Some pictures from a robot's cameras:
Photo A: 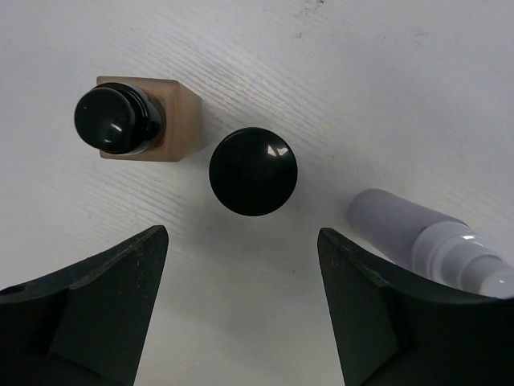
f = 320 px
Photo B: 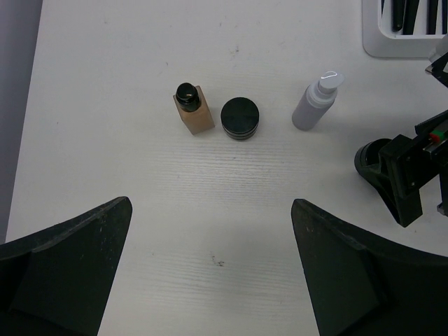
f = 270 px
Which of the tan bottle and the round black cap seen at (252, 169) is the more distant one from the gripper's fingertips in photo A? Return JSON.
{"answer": "tan bottle"}
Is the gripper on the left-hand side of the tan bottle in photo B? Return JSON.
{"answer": false}
